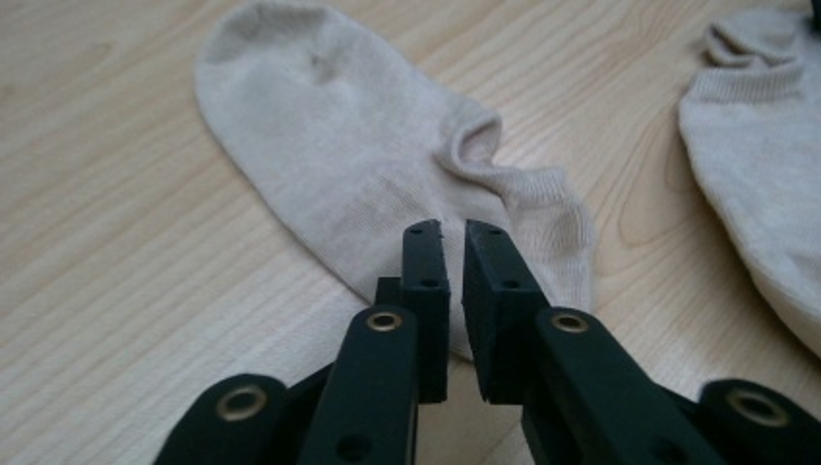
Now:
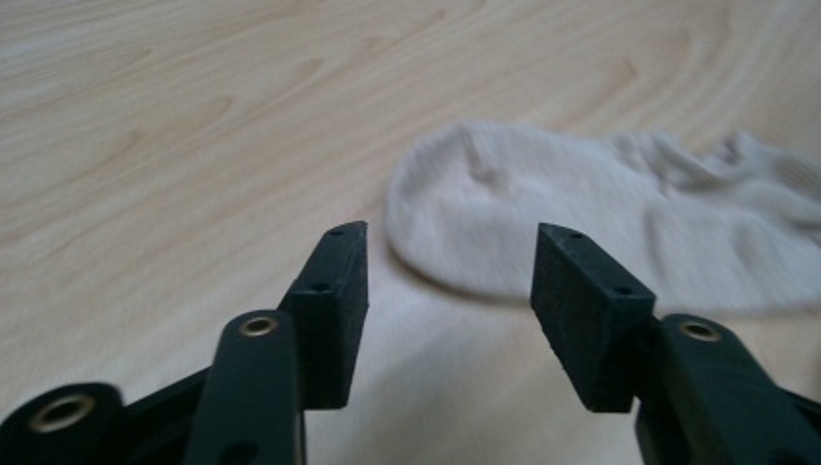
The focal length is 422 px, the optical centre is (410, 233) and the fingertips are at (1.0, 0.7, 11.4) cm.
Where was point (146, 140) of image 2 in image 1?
[19, 94]
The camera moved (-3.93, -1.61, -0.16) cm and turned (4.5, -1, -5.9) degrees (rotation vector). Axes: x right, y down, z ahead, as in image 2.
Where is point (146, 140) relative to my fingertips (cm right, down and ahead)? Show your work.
Match in image 1: (19, 94)
Lens distortion: small
Without the rotation = (19, 94) rotated by (-4.5, 1, 5.9) degrees = (56, 95)
Shift in x = 56 − 146 = -90 px
Pixels from centre = 56 − 410 = -354 px
Depth = (focal length × move right − pixels from centre × move ahead) ÷ shift = (422 × (-3.93) − (-354) × (-0.16)) ÷ (-90) = (-1658.46 − 56.64) ÷ (-90) = -1715.1 ÷ (-90) = 19.1 cm
Right of the camera ≈ -12.1 cm
Down from the camera ≈ -4.2 cm
From the fingertips = (right, down, depth) − fingertips = (-12.1, -4.2, 19.1) − (1.0, 0.7, 11.4) = (-13.1, -4.9, 7.7) cm
Is that point where the fingertips would close? no
